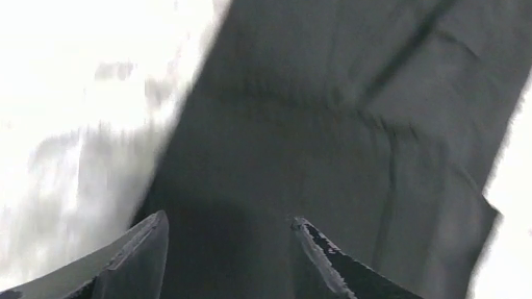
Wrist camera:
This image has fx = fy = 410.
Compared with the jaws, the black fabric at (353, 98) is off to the right.
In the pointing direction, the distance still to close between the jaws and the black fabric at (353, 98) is 11.4 cm.
